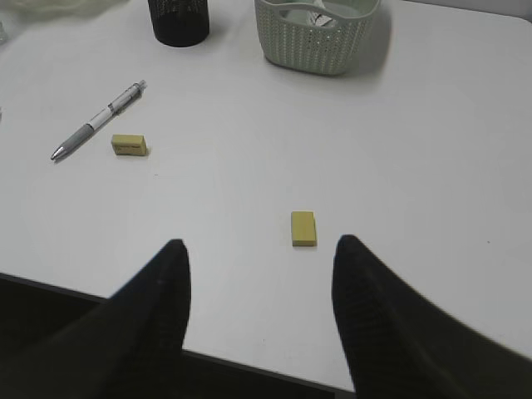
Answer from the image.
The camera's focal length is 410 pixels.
real length of the eraser at (303, 224) ... 3.4 centimeters
the eraser at (303, 224) grasp width ... 2.2 centimeters
distant one of the eraser at (303, 224), the grey pen ... The grey pen
the basket z distance from camera ... 49.5 centimeters
